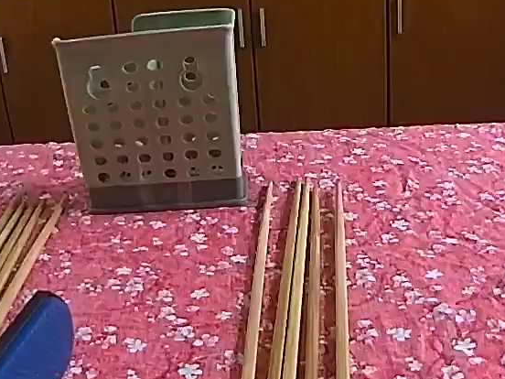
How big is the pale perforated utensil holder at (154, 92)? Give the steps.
Real size ≈ 15.9 cm
Edge pixels: (143, 15), (155, 208)
Size in the image = √((155 − 143)² + (208 − 15)²) = 193 px
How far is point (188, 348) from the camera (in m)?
0.299
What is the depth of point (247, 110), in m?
1.667
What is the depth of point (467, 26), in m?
1.641
